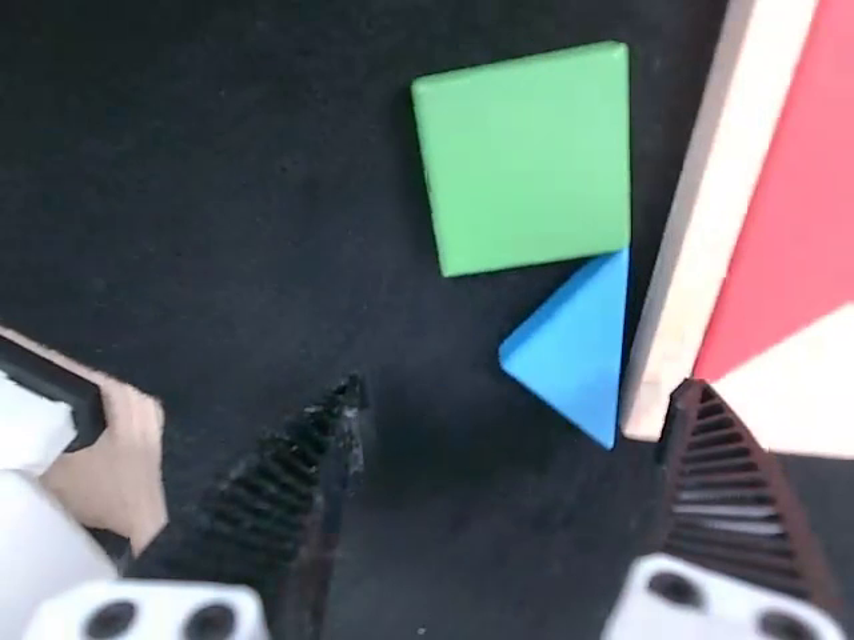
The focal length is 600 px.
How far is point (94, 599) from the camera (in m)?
0.073
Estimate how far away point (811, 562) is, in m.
0.078
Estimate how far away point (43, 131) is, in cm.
11.6
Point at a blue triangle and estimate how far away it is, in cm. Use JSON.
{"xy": [565, 352], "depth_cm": 12.7}
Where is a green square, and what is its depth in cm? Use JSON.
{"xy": [523, 136], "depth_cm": 10.5}
